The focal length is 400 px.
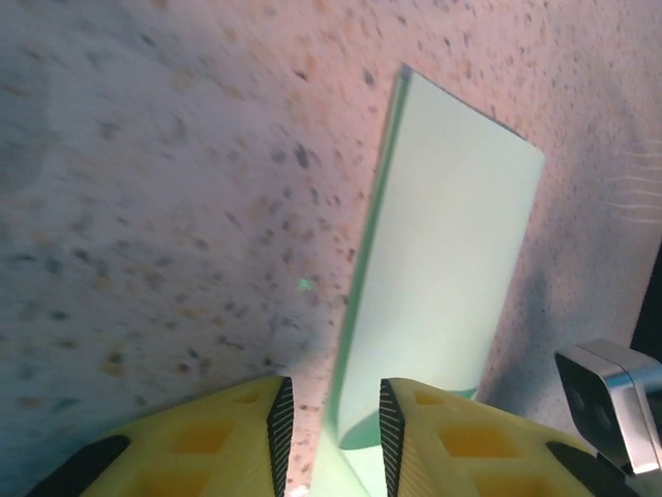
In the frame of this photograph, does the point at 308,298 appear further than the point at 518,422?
Yes

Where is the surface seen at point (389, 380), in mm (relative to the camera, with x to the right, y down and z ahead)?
(13, 29, 87)

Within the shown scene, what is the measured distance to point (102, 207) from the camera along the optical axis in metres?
0.061

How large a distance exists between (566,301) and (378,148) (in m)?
0.213

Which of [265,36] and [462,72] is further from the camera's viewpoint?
[462,72]

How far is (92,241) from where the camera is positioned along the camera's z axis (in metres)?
0.061

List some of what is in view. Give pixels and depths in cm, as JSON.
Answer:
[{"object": "paper sheet", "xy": [445, 260], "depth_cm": 13.5}]

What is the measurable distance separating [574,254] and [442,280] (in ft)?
0.500

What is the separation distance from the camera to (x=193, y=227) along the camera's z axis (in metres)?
0.072

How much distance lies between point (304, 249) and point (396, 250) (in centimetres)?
3.5

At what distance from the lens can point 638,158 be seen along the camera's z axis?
1.010ft

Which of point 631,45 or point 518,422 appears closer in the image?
point 518,422

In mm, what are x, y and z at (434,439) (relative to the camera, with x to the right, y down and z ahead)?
(16, 30, 63)

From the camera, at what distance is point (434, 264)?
0.131 metres

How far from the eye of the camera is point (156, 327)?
71mm

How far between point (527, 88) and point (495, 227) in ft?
0.174

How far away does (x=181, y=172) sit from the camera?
68mm

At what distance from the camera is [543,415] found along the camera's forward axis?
27.6cm
